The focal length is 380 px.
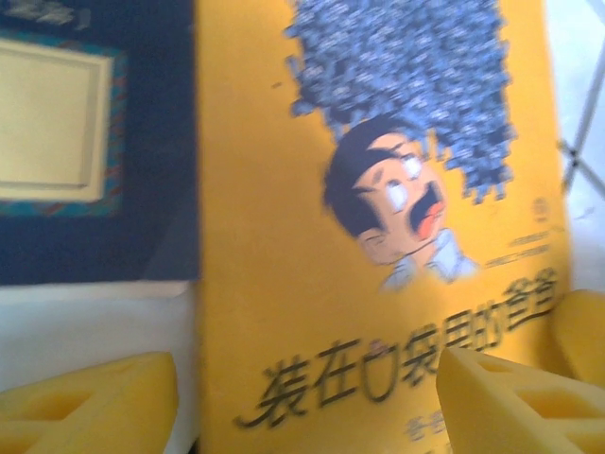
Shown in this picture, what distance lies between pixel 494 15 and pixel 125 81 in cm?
13.8

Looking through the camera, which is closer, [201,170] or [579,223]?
[201,170]

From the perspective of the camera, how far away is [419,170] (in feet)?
0.387

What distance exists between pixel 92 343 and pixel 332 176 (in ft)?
0.239

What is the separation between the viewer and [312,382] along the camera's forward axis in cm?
9.5

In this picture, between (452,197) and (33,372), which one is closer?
(33,372)

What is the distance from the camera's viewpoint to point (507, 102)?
13.8 cm

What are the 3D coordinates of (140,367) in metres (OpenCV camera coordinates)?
(-0.034, 0.030, 0.080)

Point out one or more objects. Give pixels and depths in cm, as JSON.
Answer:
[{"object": "cover", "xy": [312, 285], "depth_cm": 9.8}]

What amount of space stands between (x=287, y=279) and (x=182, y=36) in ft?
0.199

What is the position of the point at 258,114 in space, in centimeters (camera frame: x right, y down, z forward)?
(-1.1, -3.0, 9.7)

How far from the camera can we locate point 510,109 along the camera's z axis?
0.455ft

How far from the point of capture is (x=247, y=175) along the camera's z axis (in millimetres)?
94

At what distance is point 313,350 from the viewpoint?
0.317 ft

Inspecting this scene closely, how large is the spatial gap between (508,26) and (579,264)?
111mm

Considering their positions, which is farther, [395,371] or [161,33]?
[395,371]

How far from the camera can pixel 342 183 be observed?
0.347 feet

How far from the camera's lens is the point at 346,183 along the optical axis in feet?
0.349
